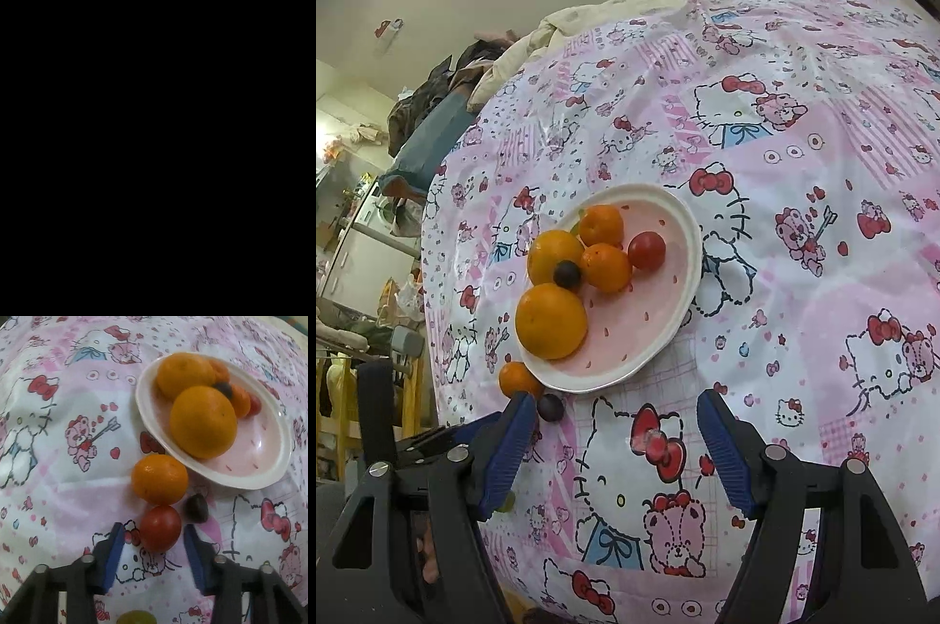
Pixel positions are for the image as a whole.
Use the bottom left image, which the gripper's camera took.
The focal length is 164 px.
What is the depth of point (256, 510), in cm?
14.9
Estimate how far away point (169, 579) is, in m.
0.12
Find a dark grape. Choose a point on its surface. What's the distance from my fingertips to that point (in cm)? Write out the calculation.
Where the fingertips would meet: at (153, 529), depth ≈ 13.1 cm
Dark grape: at (196, 508), depth ≈ 13.1 cm
Ahead = object depth − fingertip depth = 13.1 − 13.1 = 0.0 cm
Right of the fingertips ≈ 3.6 cm
Down from the fingertips ≈ -1.7 cm
Straight-line distance = √(ahead² + right² + down²) = √(0.0² + 3.6² + (-1.7)²) = 4.0 cm
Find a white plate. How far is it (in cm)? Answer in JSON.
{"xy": [282, 464], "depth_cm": 14.0}
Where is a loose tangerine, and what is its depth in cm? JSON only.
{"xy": [160, 480], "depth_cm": 11.1}
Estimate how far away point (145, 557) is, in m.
0.13
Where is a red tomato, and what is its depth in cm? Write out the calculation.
Position in the image: (160, 528)
Opposite edges: (139, 531), (181, 526)
Apparent span = √((181 − 139)² + (531 − 526)²) = 42 px
Actual span ≈ 3.2 cm
Depth = focal length × actual span ÷ apparent span = 164 × 3.2 ÷ 42 = 12.5 cm
